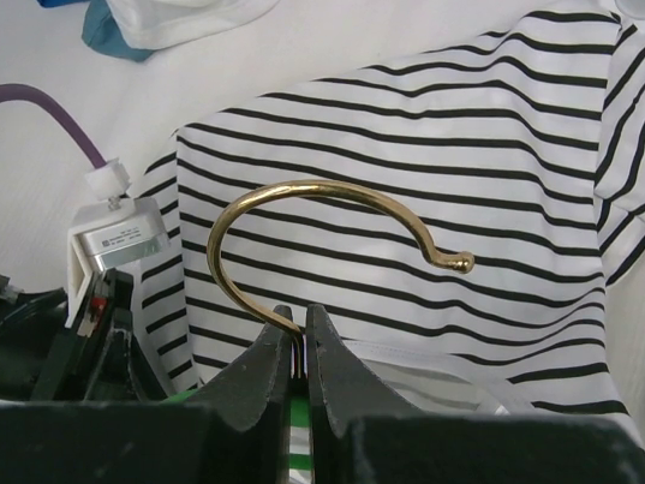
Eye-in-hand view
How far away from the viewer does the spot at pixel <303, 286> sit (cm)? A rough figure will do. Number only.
35
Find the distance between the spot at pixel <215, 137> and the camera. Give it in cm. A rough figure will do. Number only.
37
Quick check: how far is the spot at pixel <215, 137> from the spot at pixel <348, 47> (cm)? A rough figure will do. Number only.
13
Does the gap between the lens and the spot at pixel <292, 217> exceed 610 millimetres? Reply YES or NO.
NO.
